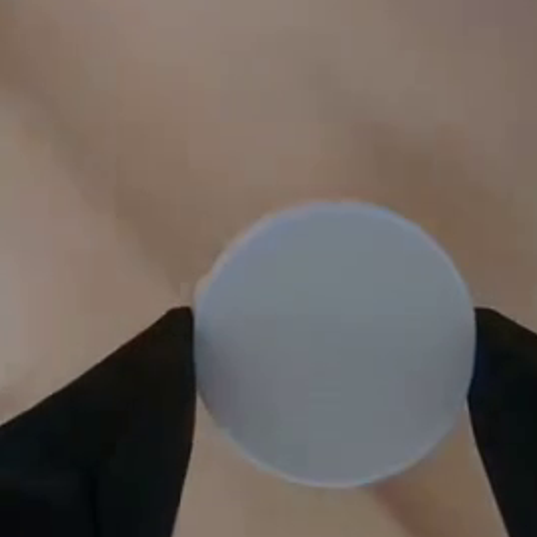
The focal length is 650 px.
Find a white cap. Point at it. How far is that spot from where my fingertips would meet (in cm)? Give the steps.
Where the fingertips would meet: pixel (341, 346), depth ≈ 11.0 cm
White cap: pixel (337, 319), depth ≈ 9.8 cm
Forward = object depth − fingertip depth = 9.8 − 11.0 = -1.2 cm
Right of the fingertips ≈ -0.2 cm
Down from the fingertips ≈ -0.6 cm
Distance = √(forward² + right² + down²) = √((-1.2)² + (-0.2)² + (-0.6)²) = 1.4 cm
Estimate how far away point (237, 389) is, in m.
0.101
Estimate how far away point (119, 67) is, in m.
0.190
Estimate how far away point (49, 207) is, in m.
0.198
